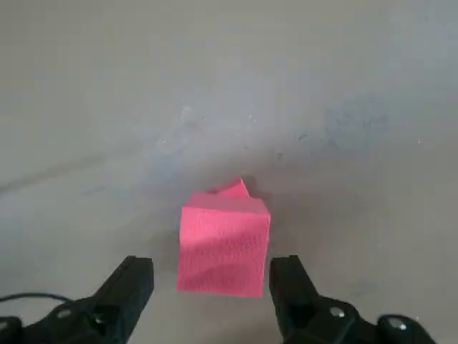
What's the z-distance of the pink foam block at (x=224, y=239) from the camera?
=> About 181 mm.
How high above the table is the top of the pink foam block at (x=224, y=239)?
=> About 124 mm.
